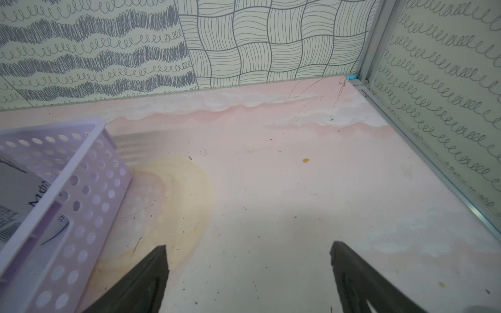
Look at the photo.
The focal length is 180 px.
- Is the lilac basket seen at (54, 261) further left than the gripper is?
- yes
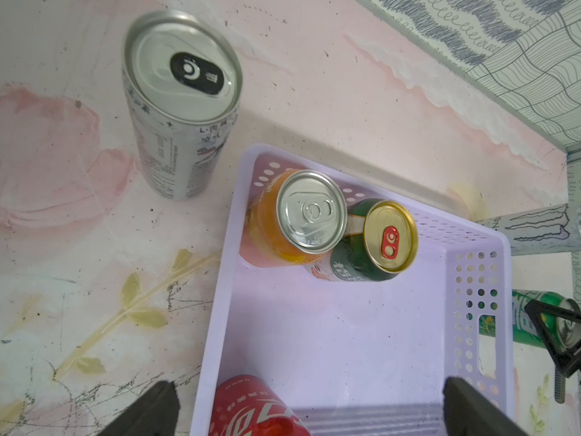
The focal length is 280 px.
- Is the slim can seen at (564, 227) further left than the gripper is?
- no
